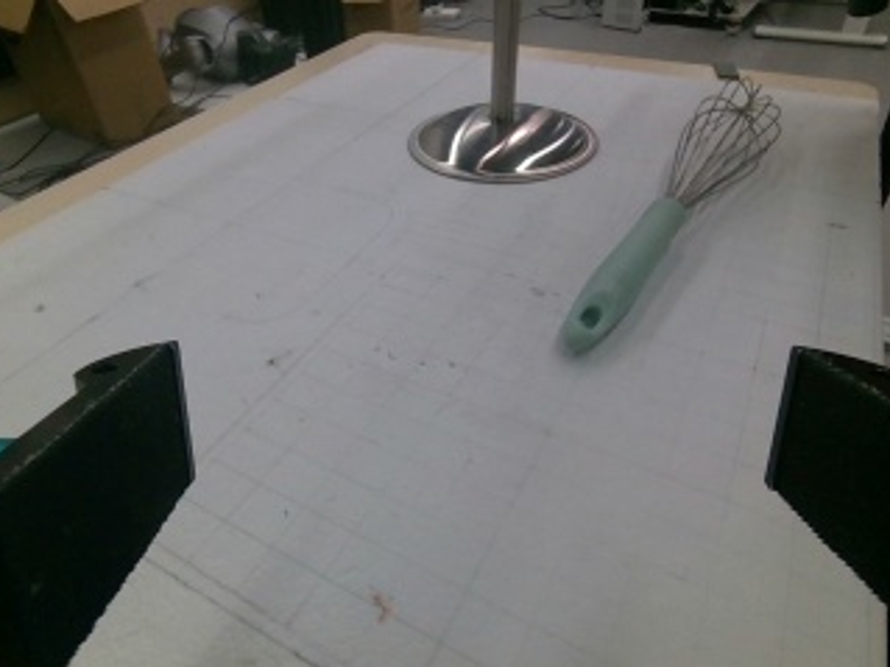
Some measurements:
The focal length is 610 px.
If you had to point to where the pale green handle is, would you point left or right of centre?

Right

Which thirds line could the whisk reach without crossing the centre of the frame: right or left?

Right

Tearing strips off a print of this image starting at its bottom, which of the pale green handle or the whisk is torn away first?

The pale green handle

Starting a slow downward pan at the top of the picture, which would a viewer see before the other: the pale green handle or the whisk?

The whisk

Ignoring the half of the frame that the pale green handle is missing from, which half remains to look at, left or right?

Right

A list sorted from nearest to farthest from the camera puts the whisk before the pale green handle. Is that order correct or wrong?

Wrong

